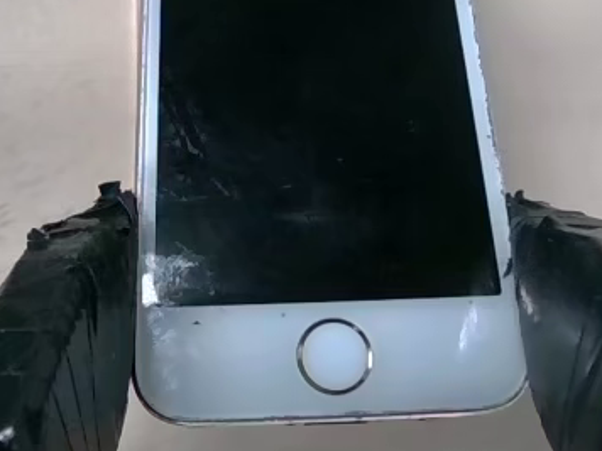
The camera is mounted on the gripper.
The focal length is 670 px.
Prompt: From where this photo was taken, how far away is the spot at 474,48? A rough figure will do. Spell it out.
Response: one hundred thirteen millimetres

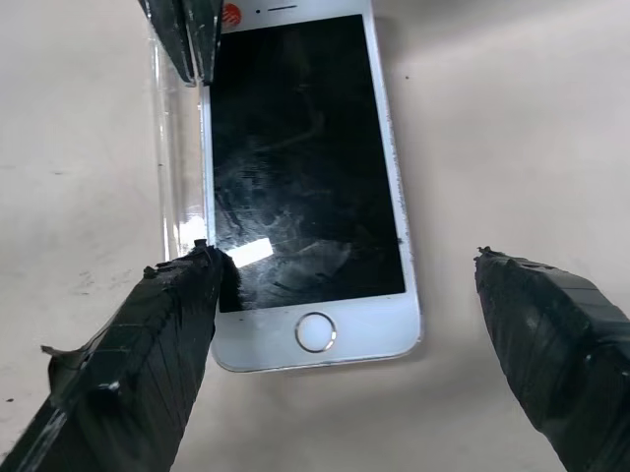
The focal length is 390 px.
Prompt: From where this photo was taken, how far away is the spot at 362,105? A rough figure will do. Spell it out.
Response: one hundred eleven millimetres

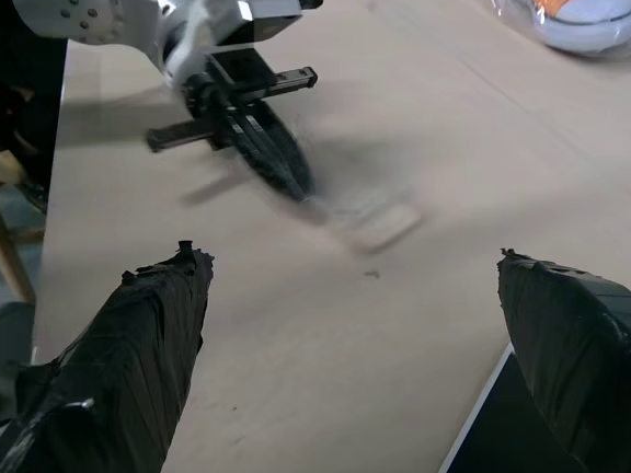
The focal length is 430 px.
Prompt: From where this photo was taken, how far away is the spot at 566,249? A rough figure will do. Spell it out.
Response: two hundred sixty-two millimetres

